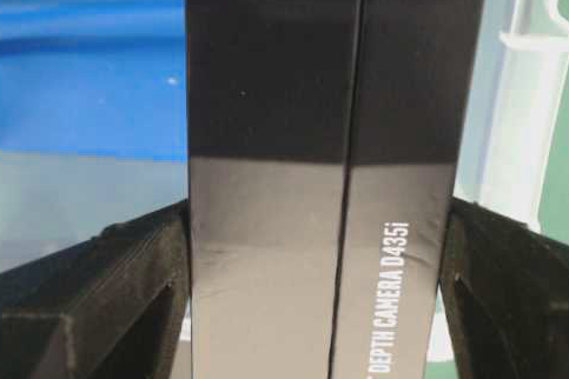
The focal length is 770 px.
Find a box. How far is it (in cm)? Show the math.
Pixel: (339, 173)
Edge pixels: (190, 173), (455, 173)
Span in the image = 455 - 190 = 265 px
Real span: about 5.0 cm
Depth = focal length * real span / span in the image = 770 * 5.0 / 265 = 14.5 cm
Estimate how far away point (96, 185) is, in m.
0.449
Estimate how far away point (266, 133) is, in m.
0.142
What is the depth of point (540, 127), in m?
0.270
